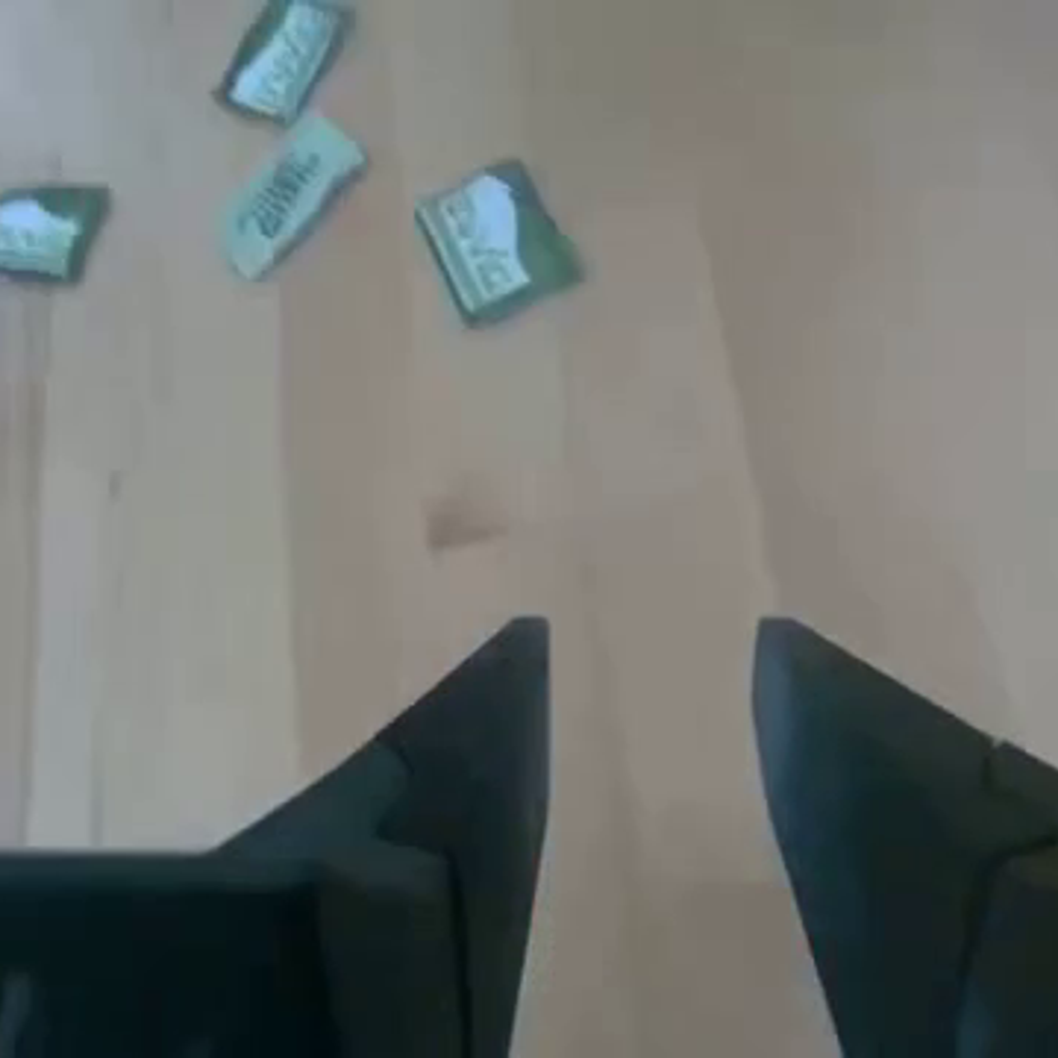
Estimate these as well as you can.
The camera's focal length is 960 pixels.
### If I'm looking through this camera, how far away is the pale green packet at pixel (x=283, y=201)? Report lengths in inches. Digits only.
13.0

